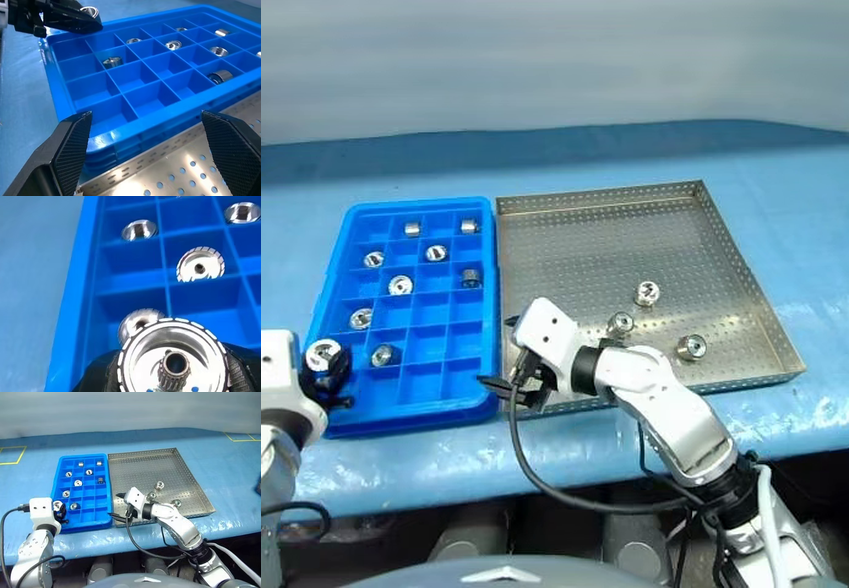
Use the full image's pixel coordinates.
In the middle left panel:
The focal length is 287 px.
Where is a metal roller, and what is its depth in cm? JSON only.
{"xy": [173, 373], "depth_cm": 8.5}
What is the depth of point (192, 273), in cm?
21.4
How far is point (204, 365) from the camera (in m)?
0.10
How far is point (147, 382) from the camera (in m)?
0.09
